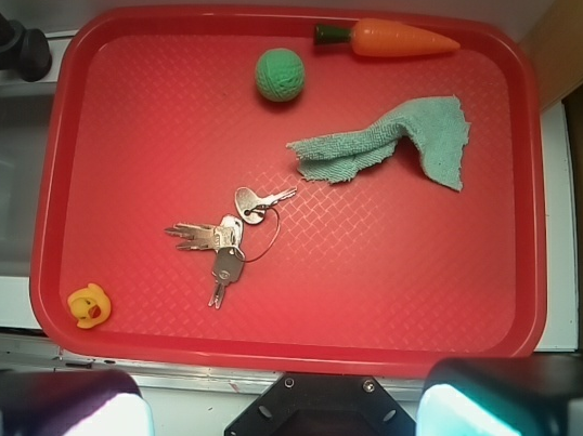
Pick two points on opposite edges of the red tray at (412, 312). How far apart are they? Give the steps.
Real span ~ 42.6 cm
Edge pixels: (44, 176), (543, 202)
Apparent span = sqrt((543 - 44)**2 + (202 - 176)**2) = 500 px
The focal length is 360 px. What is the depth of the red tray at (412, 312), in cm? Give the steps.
Distance = focal length * real span / apparent span = 360 * 42.6 / 500 = 30.7 cm
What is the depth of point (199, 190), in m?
0.31
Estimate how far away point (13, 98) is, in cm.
33.0
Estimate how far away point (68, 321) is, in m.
0.30
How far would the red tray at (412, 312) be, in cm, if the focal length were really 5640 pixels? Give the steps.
Distance = focal length * real span / apparent span = 5640 * 42.6 / 500 = 480.5 cm
